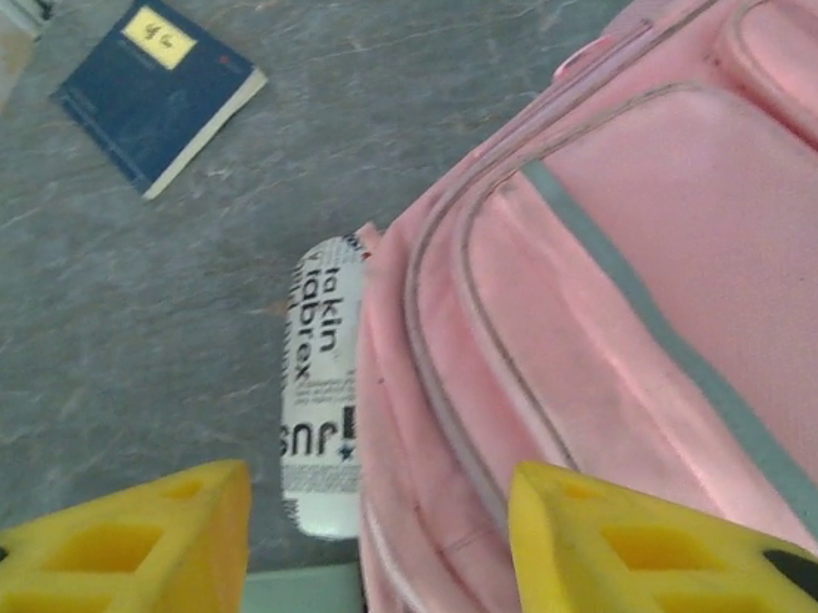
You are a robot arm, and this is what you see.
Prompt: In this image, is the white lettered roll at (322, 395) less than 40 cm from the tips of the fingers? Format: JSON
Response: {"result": true}

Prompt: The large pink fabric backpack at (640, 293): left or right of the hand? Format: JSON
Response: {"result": "right"}

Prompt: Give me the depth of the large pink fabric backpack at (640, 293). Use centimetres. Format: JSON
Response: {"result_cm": 20.5}

